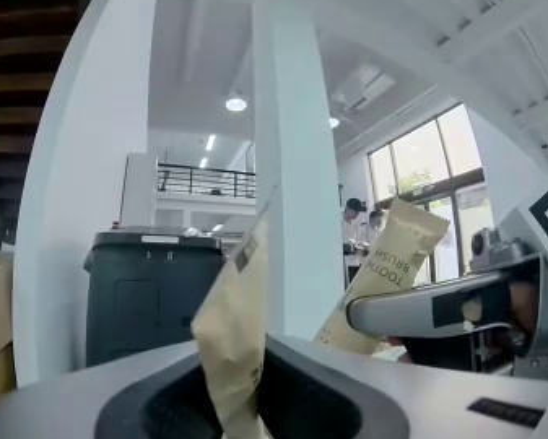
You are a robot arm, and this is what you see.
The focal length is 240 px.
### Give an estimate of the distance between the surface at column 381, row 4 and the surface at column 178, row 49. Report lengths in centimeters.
363

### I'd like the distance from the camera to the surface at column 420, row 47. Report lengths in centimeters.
153

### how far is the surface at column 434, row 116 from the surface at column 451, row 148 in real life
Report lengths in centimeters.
102

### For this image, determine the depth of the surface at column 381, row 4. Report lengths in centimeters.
128

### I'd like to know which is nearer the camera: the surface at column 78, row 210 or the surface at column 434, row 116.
surface at column 78, row 210

